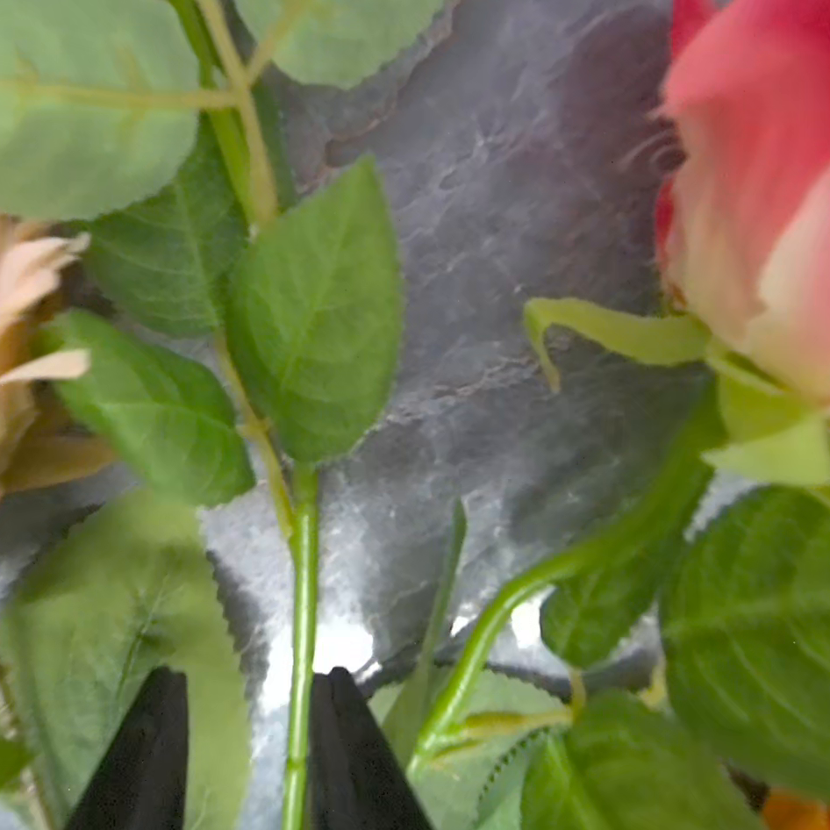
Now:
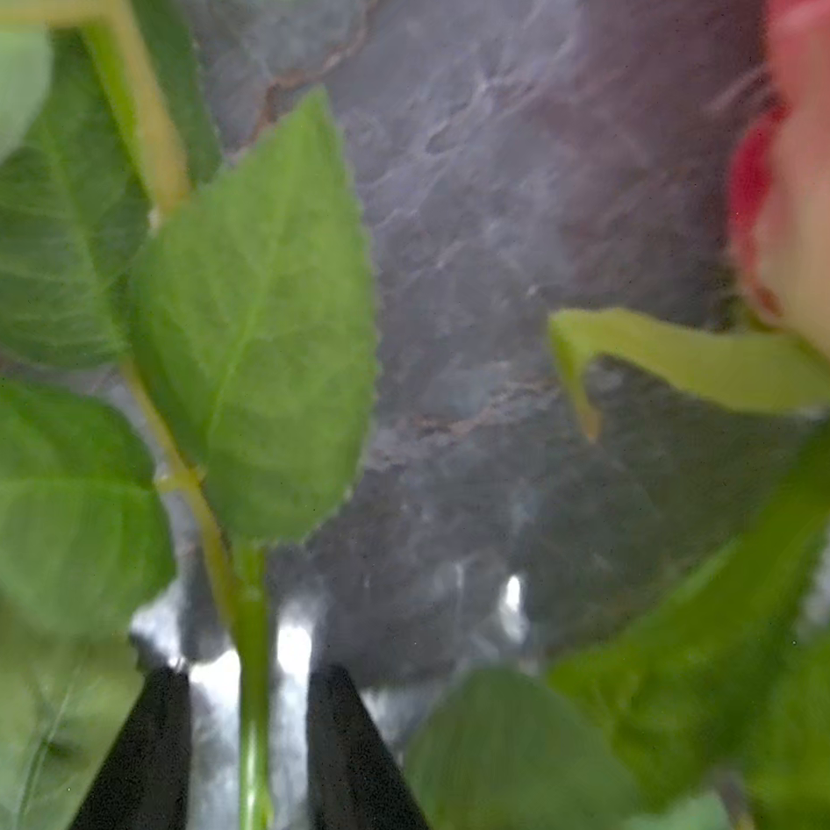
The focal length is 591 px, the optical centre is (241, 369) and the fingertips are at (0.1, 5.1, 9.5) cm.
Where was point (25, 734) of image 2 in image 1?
[124, 628]
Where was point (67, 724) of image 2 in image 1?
[157, 620]
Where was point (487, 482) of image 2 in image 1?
[485, 433]
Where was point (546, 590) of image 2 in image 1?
[531, 519]
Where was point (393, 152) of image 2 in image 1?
[416, 188]
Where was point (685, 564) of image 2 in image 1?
[635, 498]
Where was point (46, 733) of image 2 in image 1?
[140, 627]
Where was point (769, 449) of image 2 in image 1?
[696, 410]
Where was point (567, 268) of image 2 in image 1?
[543, 273]
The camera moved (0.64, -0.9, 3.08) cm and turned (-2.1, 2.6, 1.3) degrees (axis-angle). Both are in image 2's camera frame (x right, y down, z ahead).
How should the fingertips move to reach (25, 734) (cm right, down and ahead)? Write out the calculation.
In image 1: (124, 628)
Lens distortion: small
Corrected for the turn = (124, 628) rotated by (2.1, -2.6, -1.3) degrees = (104, 608)
Parallax in y = 608 - 734 = -126 px
Pixels from centre = 608 - 369 = 239 px
Depth = (focal length * move down - pixels from centre * move ahead) / parallax = (591 * (-0.9) - 239 * 3.08) / (-126) = (-531.9 - 736.12) / (-126) = -1268.02 / (-126) = 10.1 cm
Right of the camera: about -3.7 cm
Down from the camera: about 5.8 cm
Offset = (right, down, depth) - fingertips = (-3.7, 5.8, 10.1) - (0.1, 5.1, 9.5) = (-3.8, 0.7, 0.6) cm
Between the fingers? maybe
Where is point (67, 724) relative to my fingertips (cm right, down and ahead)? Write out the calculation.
In image 1: (157, 620)
Lens distortion: small
Corrected for the turn = (157, 620) rotated by (2.1, -2.6, -1.3) degrees = (136, 599)
Parallax in y = 599 - 724 = -125 px
Pixels from centre = 599 - 369 = 230 px
Depth = (focal length * move down - pixels from centre * move ahead) / parallax = (591 * (-0.9) - 230 * 3.08) / (-125) = (-531.9 - 708.4) / (-125) = -1240.3 / (-125) = 9.9 cm
Right of the camera: about -2.9 cm
Down from the camera: about 5.6 cm
Offset = (right, down, depth) - fingertips = (-2.9, 5.6, 9.9) - (0.1, 5.1, 9.5) = (-3.0, 0.5, 0.4) cm
Between the fingers? maybe
